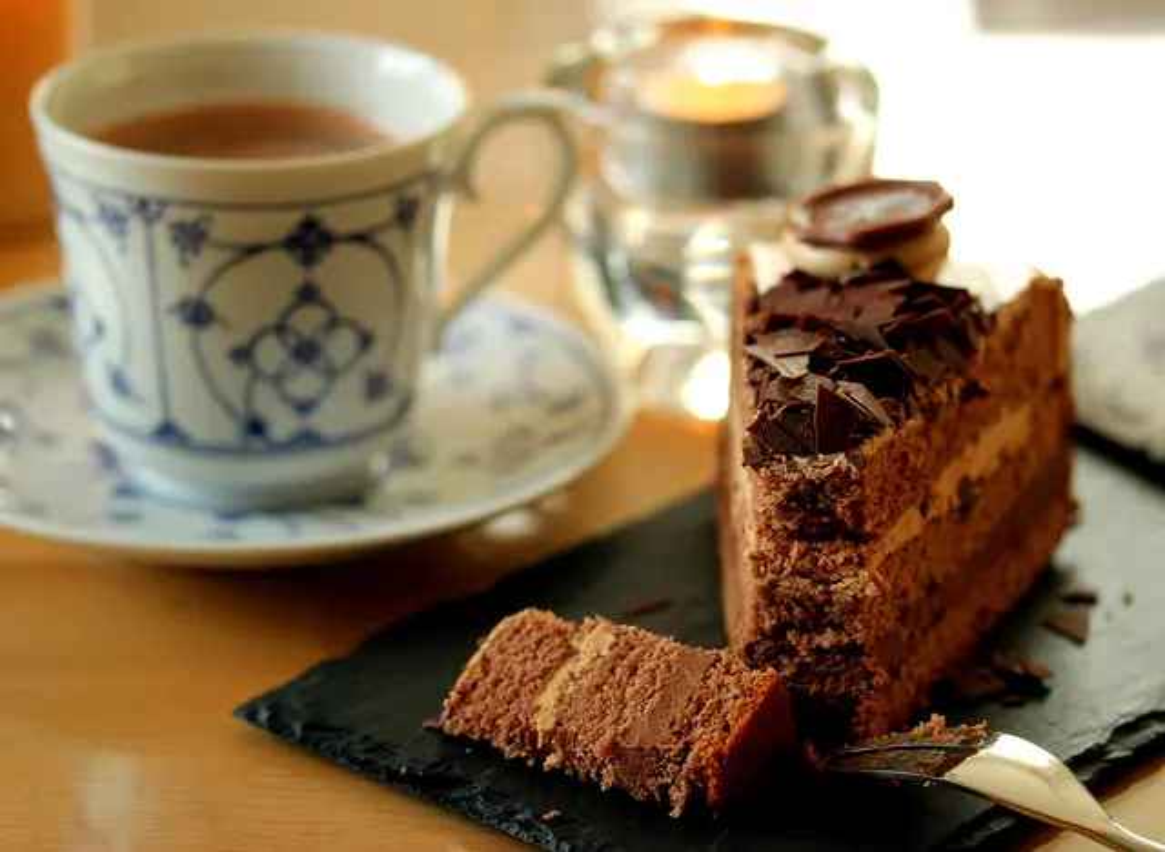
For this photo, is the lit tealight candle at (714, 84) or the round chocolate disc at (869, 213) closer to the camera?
round chocolate disc

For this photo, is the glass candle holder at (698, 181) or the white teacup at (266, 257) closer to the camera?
white teacup

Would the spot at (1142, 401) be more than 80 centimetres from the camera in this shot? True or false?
false

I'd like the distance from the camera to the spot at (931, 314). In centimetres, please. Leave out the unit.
48.3

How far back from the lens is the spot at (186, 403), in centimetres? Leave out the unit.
52.3

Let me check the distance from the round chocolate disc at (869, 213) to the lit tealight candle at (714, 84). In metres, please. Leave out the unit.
0.104

